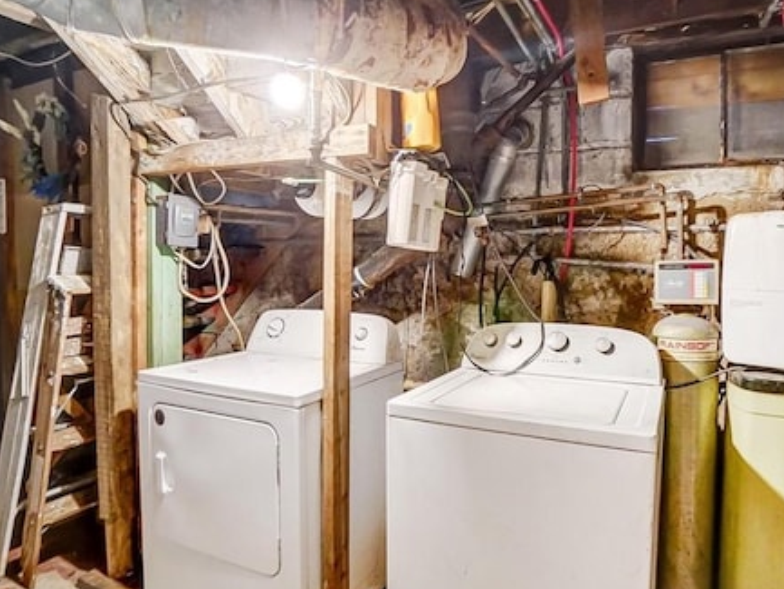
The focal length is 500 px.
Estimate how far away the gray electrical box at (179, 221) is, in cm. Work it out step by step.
Edge pixels: (179, 194), (179, 249)
Real span ≈ 25.9 cm
Span in the image = 249 − 194 = 55 px
Depth = focal length × real span / span in the image = 500 × 25.9 / 55 = 235.5 cm
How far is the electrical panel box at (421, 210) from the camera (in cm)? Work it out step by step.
Edge pixels: (422, 161), (410, 251)
Real span ≈ 35.2 cm
Span in the image = √((422 − 410)² + (251 − 161)²) = 91 px
Depth = focal length × real span / span in the image = 500 × 35.2 / 91 = 193.4 cm
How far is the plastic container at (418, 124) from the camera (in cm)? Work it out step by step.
Edge pixels: (419, 91), (422, 152)
Real span ≈ 22.7 cm
Span in the image = √((422 − 419)² + (152 − 91)²) = 61 px
Depth = focal length × real span / span in the image = 500 × 22.7 / 61 = 186.1 cm
